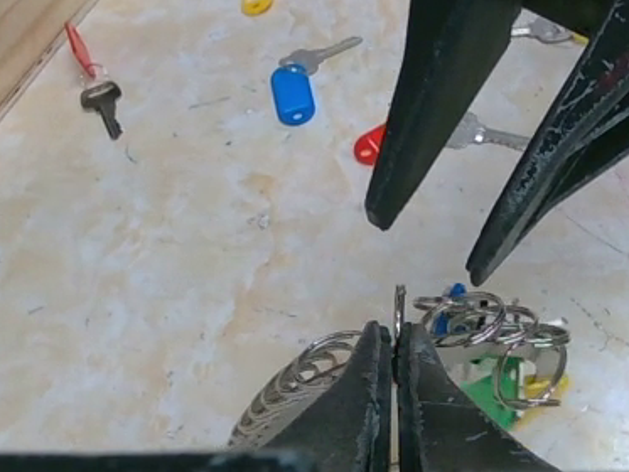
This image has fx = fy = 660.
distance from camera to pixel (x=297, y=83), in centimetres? Roughly 39.1 centimetres from the viewpoint.
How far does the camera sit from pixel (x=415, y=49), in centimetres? 14.4 centimetres from the camera.
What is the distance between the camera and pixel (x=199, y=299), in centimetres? 32.2 centimetres, roughly.
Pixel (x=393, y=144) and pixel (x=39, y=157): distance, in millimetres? 311 millimetres or so.
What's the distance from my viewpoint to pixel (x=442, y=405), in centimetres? Pixel (x=442, y=405) sits about 9.7 centimetres away.
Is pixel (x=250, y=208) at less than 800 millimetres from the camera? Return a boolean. True
